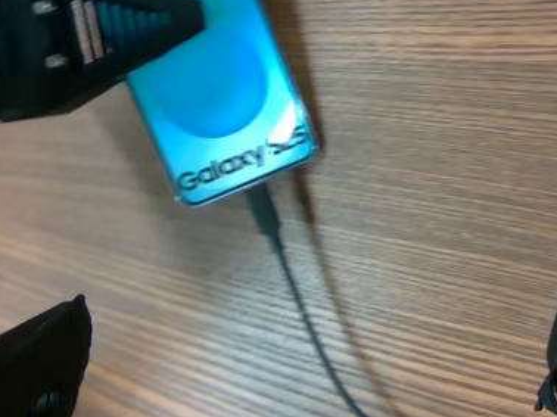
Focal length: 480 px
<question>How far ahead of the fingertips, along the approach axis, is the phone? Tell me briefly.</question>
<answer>Looks like 5.5 inches.</answer>
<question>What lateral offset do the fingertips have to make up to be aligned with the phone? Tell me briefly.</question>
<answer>Approximately 1.9 inches to the left.</answer>
